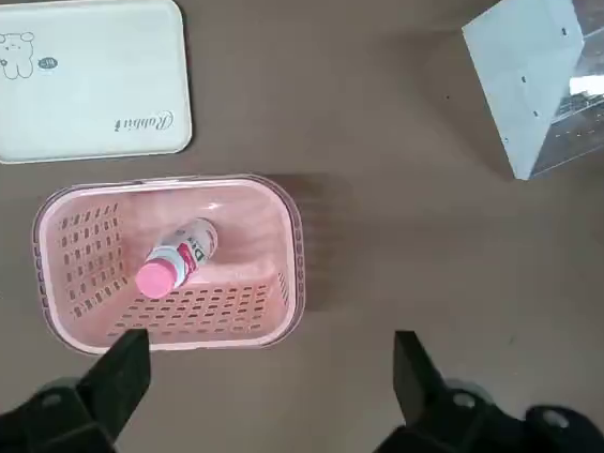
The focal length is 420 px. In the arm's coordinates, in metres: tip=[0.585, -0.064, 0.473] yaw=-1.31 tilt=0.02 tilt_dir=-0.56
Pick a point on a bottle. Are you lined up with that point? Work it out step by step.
Bottle: pixel (174, 259)
Going straight down, the gripper lands at: (289, 217)
Gap right in the picture ≈ -0.127 m
Gap up in the picture ≈ -0.046 m
Picture right, in the arm's axes = (cos(yaw), sin(yaw)) = (cos(-1.31), sin(-1.31)) = (0.258, -0.966)
Picture up, in the arm's axes = (-sin(yaw), cos(yaw)) = (0.966, 0.258)
Move = gap right · picture right + gap up · picture up = -0.127 · (0.258, -0.966) + (-0.046) · (0.966, 0.258) = (-0.077, 0.111) m
Target = tip + move = (0.585, -0.064) + (-0.077, 0.111) = (0.508, 0.047) m
Length of the move = √((-0.077)² + 0.111²) = 0.135 m
Lined up (within 0.02 m)? 0.135 ≥ 0.02, so no
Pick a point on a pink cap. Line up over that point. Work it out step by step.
Pink cap: pixel (155, 278)
Going straight down, the gripper lands at: (289, 217)
Gap right in the picture ≈ -0.139 m
Gap up in the picture ≈ -0.060 m
Picture right, in the arm's axes = (cos(yaw), sin(yaw)) = (cos(-1.31), sin(-1.31)) = (0.258, -0.966)
Picture up, in the arm's axes = (-sin(yaw), cos(yaw)) = (0.966, 0.258)
Move = gap right · picture right + gap up · picture up = -0.139 · (0.258, -0.966) + (-0.060) · (0.966, 0.258) = (-0.094, 0.119) m
Target = tip + move = (0.585, -0.064) + (-0.094, 0.119) = (0.491, 0.055) m
Length of the move = √((-0.094)² + 0.119²) = 0.152 m
Already lined up (within 0.02 m)? 0.152 ≥ 0.02, so no
